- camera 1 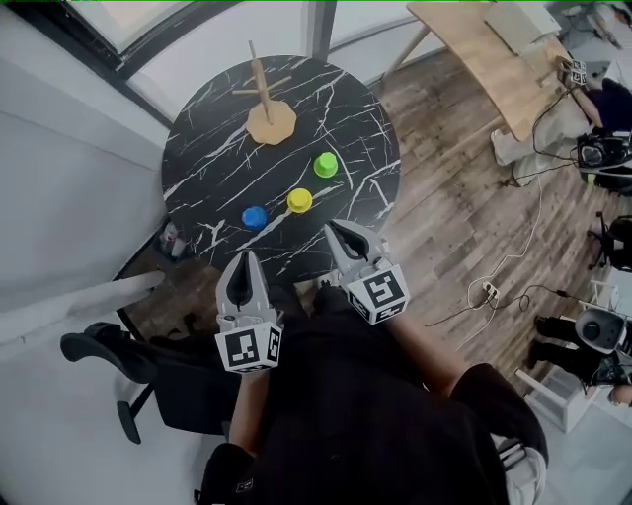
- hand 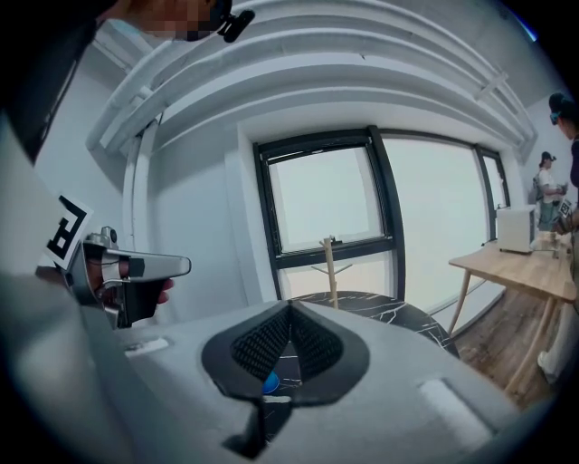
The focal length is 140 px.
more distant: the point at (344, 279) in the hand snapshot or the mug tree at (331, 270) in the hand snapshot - The point at (344, 279) in the hand snapshot
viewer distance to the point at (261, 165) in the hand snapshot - 93.2 cm
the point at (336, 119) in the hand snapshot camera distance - 75.8 cm
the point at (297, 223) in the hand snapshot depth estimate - 102.0 cm
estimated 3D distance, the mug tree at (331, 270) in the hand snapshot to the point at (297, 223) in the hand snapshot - 61.8 cm
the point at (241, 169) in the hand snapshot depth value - 66.3 cm
